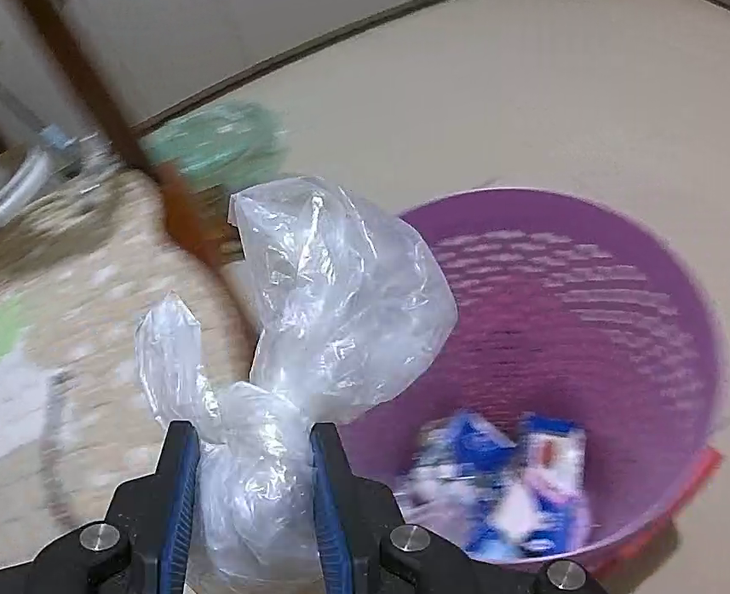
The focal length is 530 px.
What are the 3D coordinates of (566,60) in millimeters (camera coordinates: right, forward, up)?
(563, 1218, 605)

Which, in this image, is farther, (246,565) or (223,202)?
(223,202)

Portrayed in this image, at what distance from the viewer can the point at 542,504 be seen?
0.347 m

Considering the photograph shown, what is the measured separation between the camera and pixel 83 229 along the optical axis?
0.373 meters

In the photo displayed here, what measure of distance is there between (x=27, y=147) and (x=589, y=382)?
1.080 metres

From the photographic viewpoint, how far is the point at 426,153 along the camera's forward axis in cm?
107.5

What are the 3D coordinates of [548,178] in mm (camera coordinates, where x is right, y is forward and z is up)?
(357, 939, 219)

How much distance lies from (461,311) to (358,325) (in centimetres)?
22.8

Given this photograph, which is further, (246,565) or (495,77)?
(495,77)

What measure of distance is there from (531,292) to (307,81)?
4.280 ft

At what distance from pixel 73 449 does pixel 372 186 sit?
88.9cm

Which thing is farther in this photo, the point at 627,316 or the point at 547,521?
the point at 547,521

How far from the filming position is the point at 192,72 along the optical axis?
146.9cm

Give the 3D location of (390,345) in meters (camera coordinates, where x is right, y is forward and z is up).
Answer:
(0.007, 0.142, -0.013)

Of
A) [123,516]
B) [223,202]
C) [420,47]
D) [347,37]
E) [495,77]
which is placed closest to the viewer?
[123,516]

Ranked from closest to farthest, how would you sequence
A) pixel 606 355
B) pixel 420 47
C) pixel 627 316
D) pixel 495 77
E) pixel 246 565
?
1. pixel 246 565
2. pixel 627 316
3. pixel 606 355
4. pixel 495 77
5. pixel 420 47

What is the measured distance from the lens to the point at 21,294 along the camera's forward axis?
0.341m

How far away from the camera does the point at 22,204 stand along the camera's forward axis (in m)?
0.796

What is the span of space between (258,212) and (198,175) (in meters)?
0.743

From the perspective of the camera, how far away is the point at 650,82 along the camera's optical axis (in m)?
1.084

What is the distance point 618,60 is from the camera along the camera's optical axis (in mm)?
1175

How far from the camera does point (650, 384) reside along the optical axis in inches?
11.02

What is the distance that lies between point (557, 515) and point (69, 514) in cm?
31.8
